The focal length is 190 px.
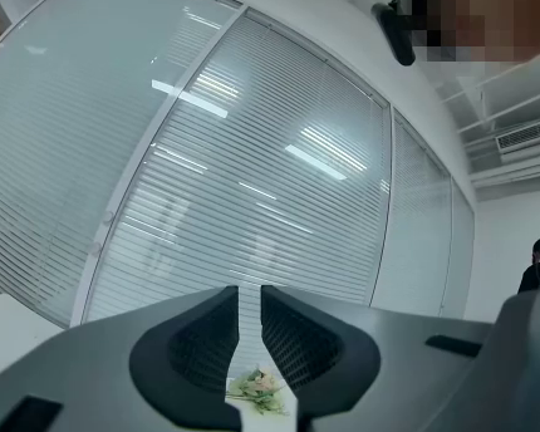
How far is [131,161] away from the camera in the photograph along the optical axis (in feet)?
1.463

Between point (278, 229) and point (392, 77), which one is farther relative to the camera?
point (392, 77)

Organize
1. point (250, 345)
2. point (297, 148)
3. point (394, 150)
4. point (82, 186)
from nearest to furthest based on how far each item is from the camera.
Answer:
point (82, 186), point (250, 345), point (297, 148), point (394, 150)

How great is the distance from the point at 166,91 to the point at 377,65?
55.17 inches

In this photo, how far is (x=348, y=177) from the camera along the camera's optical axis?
0.817m

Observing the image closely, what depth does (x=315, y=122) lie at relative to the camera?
76.6 cm

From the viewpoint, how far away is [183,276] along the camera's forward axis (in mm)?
517

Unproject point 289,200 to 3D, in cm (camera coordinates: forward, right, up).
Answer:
(68.0, 7.0, 5.6)

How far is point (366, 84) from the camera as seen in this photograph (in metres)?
0.952

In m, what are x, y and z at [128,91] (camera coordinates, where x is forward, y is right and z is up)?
(0.440, -0.456, 0.405)

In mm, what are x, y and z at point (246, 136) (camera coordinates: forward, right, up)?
(625, -79, 280)

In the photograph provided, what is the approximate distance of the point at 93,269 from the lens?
388 mm

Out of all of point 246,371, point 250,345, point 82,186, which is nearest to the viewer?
point 82,186

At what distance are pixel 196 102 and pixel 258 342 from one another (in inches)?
33.84

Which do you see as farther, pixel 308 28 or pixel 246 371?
pixel 308 28

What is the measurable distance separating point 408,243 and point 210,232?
1.085 metres

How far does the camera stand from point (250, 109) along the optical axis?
63.8 cm

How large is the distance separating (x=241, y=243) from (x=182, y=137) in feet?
1.277

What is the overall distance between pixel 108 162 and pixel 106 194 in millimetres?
94

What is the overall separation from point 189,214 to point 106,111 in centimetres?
43.2

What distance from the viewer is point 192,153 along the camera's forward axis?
0.542 meters

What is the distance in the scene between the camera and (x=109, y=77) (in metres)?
0.406
